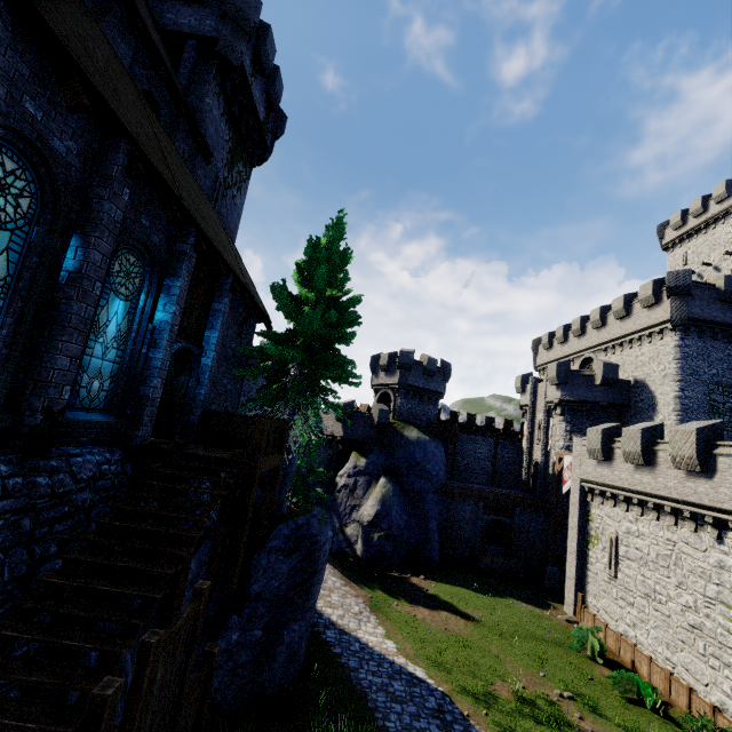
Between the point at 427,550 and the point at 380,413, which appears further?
the point at 380,413

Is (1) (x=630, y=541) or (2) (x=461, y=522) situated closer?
(1) (x=630, y=541)

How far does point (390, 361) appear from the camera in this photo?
122ft

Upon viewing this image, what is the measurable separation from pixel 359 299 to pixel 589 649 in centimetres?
2081

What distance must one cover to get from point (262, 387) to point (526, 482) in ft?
95.0

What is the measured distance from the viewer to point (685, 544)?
16.2m

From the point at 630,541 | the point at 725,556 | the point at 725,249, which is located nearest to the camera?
the point at 725,556

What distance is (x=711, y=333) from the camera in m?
25.6

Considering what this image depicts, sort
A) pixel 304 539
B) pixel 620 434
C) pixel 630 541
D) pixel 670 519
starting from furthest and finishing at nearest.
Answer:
pixel 620 434, pixel 630 541, pixel 670 519, pixel 304 539

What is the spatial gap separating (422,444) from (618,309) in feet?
66.0

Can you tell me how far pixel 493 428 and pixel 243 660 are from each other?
3383cm

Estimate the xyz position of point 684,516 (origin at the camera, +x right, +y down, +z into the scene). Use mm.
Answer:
(14034, 6626, 16125)

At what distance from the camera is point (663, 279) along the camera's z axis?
27656 millimetres

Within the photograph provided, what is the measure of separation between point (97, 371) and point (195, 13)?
18393 mm

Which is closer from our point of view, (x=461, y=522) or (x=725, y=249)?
(x=461, y=522)

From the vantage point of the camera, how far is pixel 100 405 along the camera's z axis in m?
8.01

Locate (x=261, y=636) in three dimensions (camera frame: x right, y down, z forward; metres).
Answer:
(-3.17, 8.18, 11.07)

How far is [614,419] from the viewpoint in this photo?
29.3 metres

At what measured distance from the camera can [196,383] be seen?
11836 mm

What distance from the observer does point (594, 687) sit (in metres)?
15.8

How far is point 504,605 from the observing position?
73.3 feet

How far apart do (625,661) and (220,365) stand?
24030 millimetres

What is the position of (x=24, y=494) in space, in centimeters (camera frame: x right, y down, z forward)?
(-537, 202, 575)
